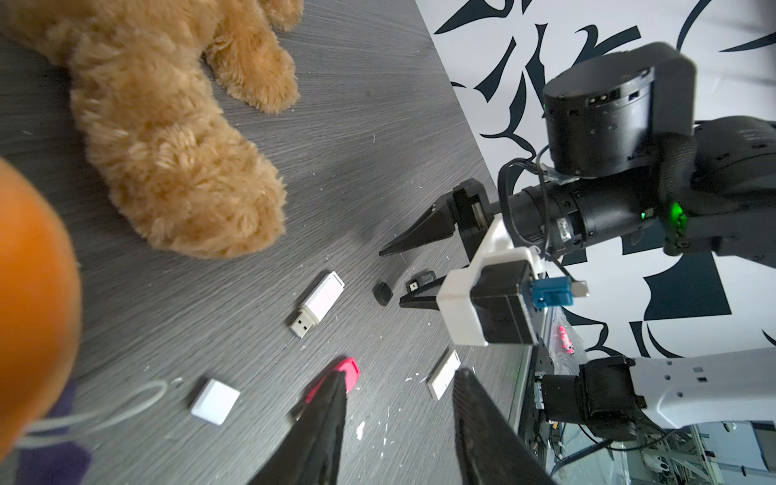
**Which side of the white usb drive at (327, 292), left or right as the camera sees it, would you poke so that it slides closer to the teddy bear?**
right

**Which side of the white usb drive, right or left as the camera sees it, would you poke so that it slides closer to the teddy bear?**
right

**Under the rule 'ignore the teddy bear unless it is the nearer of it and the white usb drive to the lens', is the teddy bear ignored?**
no

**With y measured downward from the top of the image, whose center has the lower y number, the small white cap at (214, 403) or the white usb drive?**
the white usb drive

